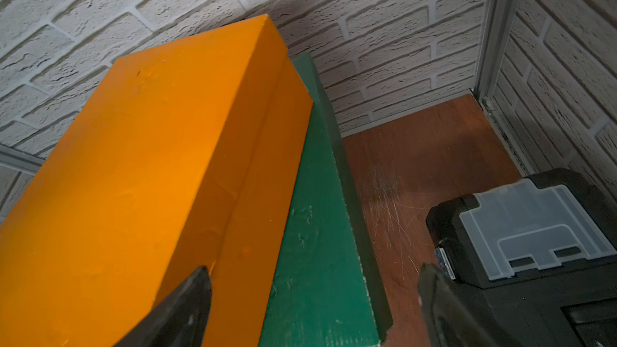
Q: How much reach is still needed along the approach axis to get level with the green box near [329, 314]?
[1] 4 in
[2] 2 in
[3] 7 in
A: [2]
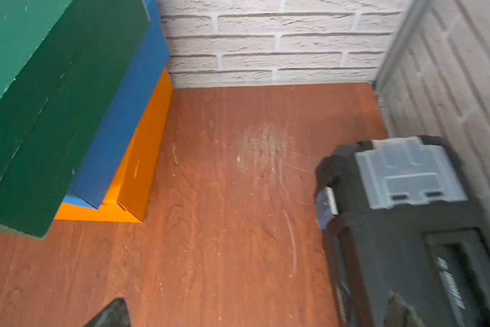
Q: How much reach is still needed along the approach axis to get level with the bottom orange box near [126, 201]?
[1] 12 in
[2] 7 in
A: [1]
